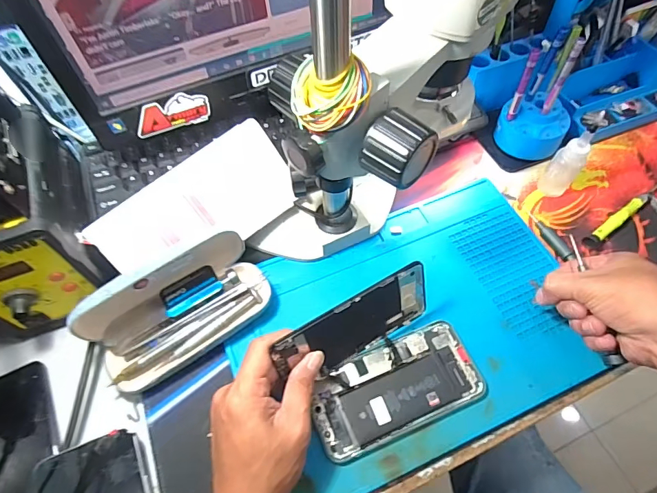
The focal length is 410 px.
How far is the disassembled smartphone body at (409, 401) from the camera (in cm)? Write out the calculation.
Opposite edges: (314, 427), (468, 354)
Real span ≈ 15.1 cm
Apparent span = √((468 - 314)² + (427 - 354)²) = 170 px
Distance = focal length · real span / apparent span = 410 · 15.1 / 170 = 36.4 cm
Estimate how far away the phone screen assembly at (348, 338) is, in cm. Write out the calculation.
Opposite edges: (276, 372), (425, 287)
Real span ≈ 14.7 cm
Apparent span = √((425 - 276)² + (372 - 287)²) = 172 px
Distance = focal length · real span / apparent span = 410 · 14.7 / 172 = 35.0 cm
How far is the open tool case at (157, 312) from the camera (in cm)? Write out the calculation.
Opposite edges: (75, 336), (237, 233)
Real span ≈ 17.5 cm
Apparent span = √((237 - 75)² + (336 - 233)²) = 192 px
Distance = focal length · real span / apparent span = 410 · 17.5 / 192 = 37.4 cm
